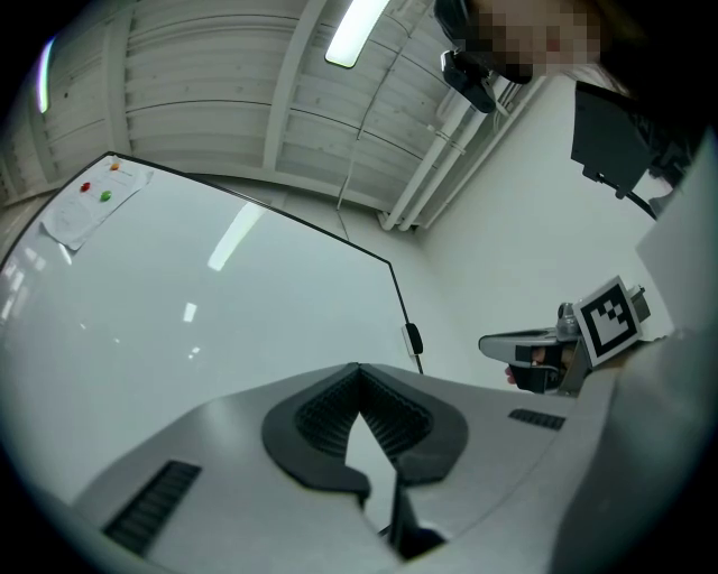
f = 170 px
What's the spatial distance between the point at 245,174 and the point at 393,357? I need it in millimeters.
about 1717 mm
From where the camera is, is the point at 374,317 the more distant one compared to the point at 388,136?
no
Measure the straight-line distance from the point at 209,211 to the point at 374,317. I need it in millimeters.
about 558 mm
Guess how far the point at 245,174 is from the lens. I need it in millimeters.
about 1138 mm
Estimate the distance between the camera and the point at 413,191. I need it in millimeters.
about 1354 mm
